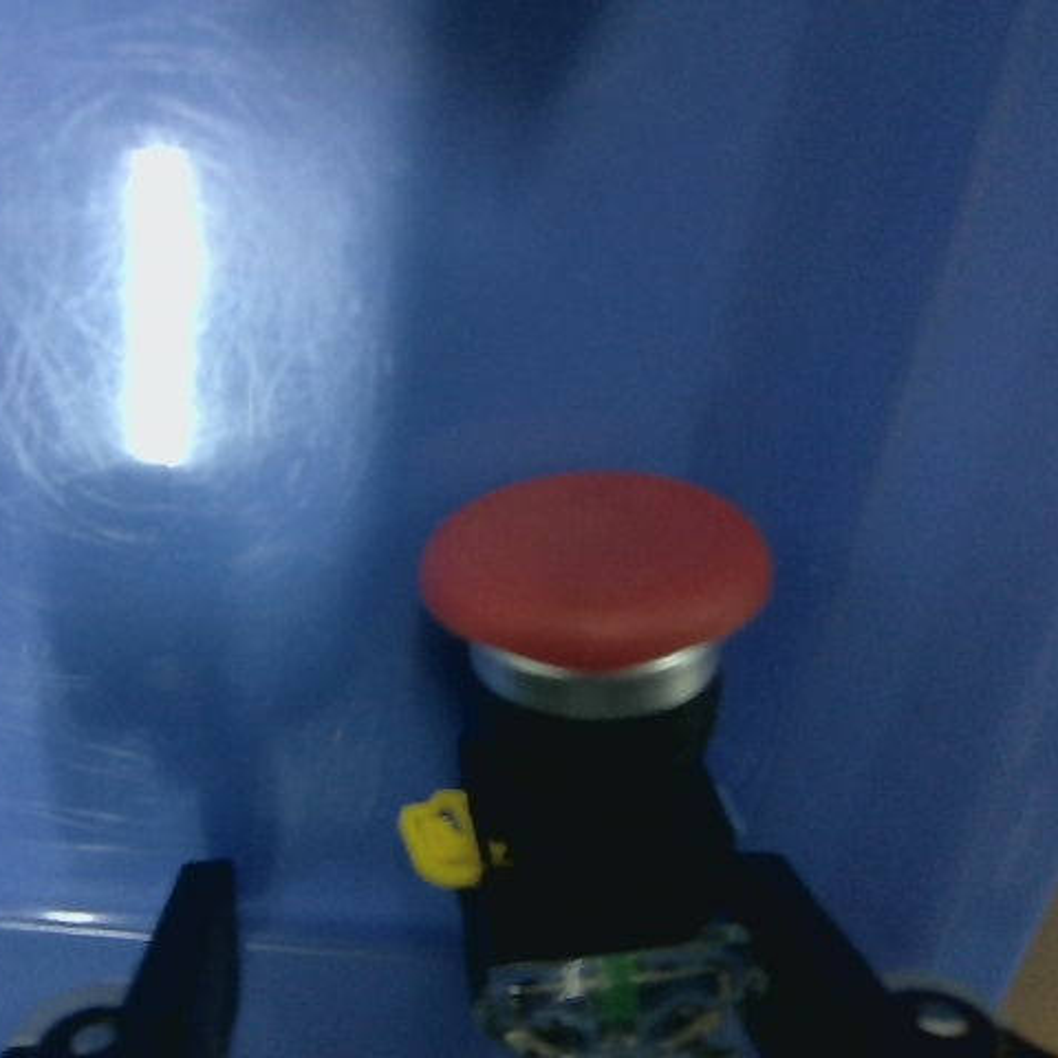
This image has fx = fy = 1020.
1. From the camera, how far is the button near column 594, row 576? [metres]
I'd estimate 0.113 metres.
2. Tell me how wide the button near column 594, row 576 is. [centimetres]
Maybe 4.0 centimetres.
